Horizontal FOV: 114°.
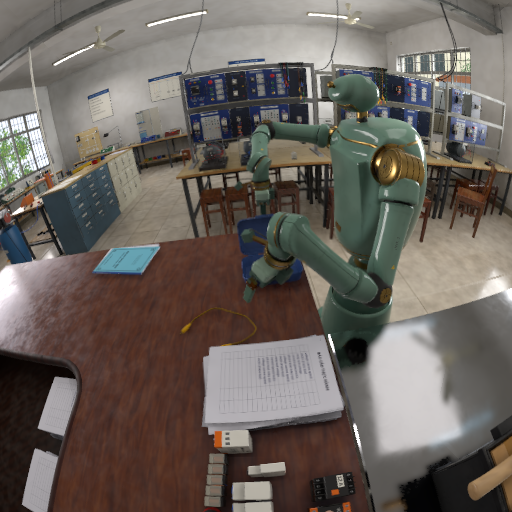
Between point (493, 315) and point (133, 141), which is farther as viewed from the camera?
point (133, 141)

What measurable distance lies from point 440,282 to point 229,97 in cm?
259.2

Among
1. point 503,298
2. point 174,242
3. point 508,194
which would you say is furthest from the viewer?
point 508,194

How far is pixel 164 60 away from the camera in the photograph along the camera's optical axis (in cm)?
486.2

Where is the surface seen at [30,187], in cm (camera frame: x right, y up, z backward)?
(-525.8, 159.7, -418.7)

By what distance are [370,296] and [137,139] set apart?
7.260m

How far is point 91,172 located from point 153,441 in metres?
3.518

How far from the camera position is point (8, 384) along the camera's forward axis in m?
0.667

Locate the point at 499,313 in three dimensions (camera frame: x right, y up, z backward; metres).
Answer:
(0.855, -0.202, -0.594)

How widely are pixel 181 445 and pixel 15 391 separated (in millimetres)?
918

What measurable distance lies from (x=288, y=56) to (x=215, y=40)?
6.122ft

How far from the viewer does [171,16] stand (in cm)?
318.6

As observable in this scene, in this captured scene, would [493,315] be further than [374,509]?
Yes

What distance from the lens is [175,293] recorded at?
2.927ft

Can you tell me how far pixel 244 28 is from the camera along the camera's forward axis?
178.71 inches

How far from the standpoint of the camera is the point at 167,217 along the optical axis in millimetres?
3355

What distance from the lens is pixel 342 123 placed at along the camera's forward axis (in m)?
0.756

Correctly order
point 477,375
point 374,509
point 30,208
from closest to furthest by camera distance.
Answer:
point 374,509, point 477,375, point 30,208

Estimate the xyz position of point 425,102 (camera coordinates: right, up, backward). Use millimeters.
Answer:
(1975, 1789, -2148)

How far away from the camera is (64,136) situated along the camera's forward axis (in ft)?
18.314

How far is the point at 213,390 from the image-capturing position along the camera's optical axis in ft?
1.726

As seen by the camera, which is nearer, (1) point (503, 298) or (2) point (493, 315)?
(2) point (493, 315)

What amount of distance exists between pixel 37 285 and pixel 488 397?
1876 millimetres
